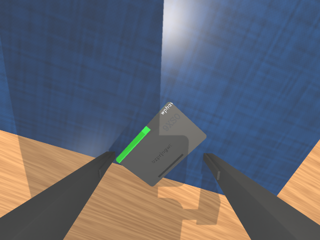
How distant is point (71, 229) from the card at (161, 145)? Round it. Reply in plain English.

My estimate is 0.17 metres.

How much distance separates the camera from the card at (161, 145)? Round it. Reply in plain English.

The card at (161, 145) sits about 0.12 metres away.

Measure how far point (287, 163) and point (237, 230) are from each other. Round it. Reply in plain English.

Straight line: 0.11 metres.

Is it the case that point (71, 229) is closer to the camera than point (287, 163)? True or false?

False.

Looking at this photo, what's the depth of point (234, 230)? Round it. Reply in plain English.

0.15 metres, roughly.

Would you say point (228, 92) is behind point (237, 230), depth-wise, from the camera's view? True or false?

False.

